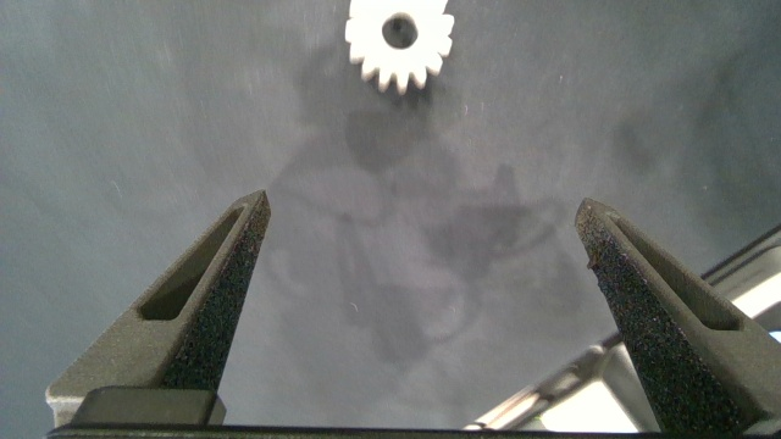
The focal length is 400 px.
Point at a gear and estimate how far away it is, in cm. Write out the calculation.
Pixel: (397, 29)
Edge pixels: (350, 46), (450, 46)
Apparent size = 450 - 350 = 100 px
Real size ≈ 4.0 cm
Depth = focal length × real size / apparent size = 400 × 4.0 / 100 = 16.0 cm
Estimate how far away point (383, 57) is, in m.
0.16
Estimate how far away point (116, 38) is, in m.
0.17
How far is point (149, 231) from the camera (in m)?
0.20
